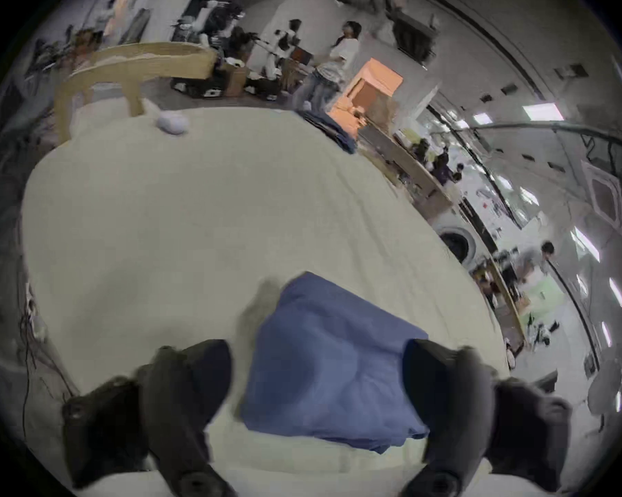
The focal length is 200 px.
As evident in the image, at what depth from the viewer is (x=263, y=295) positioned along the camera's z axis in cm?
18.4

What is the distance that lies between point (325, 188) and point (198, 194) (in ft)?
0.812

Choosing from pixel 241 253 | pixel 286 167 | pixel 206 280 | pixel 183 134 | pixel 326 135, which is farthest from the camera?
pixel 326 135

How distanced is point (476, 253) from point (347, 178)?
145.1 centimetres

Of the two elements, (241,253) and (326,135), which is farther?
(326,135)

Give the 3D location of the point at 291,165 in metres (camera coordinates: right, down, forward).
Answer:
(-0.038, -0.163, 0.361)

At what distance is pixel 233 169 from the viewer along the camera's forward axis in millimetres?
262

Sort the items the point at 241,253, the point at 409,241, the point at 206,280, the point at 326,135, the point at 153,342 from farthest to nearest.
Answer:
the point at 326,135
the point at 409,241
the point at 241,253
the point at 206,280
the point at 153,342

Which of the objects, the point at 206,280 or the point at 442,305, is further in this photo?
the point at 442,305

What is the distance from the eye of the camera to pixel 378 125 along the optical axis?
3.769ft

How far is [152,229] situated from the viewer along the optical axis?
0.497 feet

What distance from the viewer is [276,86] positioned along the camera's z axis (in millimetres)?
2431

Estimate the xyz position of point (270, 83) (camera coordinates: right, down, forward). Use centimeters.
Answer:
(-65.1, -260.3, 231.9)

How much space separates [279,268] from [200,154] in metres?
0.209

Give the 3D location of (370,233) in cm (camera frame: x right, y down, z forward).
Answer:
(12.0, -3.0, 38.1)

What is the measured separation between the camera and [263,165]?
1.011 feet

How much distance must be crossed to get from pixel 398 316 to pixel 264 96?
3.489 meters

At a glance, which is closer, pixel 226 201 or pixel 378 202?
pixel 226 201

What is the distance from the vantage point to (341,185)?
0.438 meters

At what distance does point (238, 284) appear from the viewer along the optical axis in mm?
177

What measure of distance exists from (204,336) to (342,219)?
11.32 inches

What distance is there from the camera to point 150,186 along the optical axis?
17.1 centimetres

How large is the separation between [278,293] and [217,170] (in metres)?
0.192
